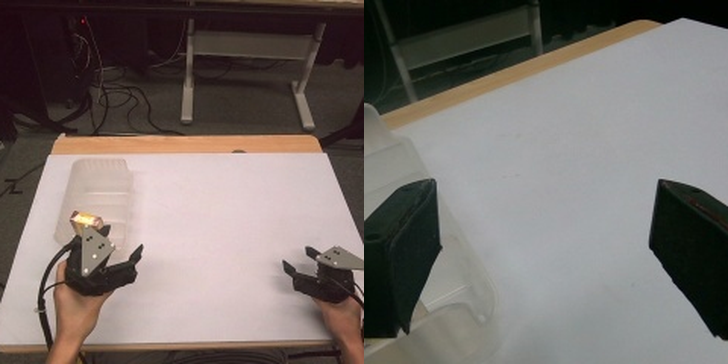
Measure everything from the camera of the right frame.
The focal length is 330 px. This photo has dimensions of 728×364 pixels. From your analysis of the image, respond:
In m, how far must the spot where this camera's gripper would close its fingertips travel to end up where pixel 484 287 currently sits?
0.112

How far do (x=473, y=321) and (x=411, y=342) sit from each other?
0.031 metres

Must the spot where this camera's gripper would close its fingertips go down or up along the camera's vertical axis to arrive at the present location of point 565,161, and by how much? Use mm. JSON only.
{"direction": "up", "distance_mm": 29}

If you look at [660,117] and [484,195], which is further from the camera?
[660,117]

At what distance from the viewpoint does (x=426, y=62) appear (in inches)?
58.74

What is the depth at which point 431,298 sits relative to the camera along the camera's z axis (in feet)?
0.773

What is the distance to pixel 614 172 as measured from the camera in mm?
332

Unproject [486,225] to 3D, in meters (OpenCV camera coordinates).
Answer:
(-0.054, 0.039, 0.292)

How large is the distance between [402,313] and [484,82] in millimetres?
500

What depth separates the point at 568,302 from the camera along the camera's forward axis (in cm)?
23.7

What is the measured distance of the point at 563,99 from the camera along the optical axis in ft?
1.437

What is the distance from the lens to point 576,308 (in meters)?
0.234

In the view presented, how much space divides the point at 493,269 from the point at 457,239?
58 millimetres

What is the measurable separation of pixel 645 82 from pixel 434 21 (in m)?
1.299

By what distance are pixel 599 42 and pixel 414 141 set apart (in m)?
0.385

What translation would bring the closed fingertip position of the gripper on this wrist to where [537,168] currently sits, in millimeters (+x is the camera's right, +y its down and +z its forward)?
(-8, -21, 229)

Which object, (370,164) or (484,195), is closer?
(370,164)

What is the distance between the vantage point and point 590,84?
1.521 feet

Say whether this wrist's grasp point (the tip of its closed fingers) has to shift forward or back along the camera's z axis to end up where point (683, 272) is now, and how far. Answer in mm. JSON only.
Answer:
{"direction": "back", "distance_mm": 26}

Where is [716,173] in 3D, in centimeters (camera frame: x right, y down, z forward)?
(15.8, -0.8, 32.2)

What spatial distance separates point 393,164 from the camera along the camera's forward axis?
0.288 meters

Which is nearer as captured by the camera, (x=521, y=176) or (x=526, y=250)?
(x=526, y=250)

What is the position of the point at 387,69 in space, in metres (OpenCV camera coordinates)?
(-0.776, -0.553, 1.538)

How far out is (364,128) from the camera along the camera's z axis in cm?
29.2

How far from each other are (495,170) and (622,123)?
0.158 m

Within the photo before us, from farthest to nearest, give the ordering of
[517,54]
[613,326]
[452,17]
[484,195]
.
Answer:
[517,54] > [452,17] > [484,195] > [613,326]

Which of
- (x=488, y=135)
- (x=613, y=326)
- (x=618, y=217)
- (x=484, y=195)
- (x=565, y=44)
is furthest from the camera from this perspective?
(x=565, y=44)
